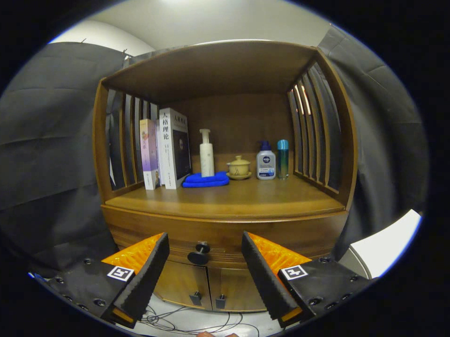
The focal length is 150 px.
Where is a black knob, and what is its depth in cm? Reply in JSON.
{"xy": [196, 256], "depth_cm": 24.3}
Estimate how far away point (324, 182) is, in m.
0.290
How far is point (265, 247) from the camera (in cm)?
10.8
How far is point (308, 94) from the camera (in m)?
0.291
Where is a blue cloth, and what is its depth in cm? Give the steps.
Position in the image: (194, 180)
Edges: (184, 181), (228, 178)
Span in the image = sqrt((228 - 184)^2 + (181 - 178)^2) = 44 px
Actual span ≈ 13.1 cm
Distance from the camera = focal length * actual span / span in the image = 150 * 13.1 / 44 = 44.7 cm
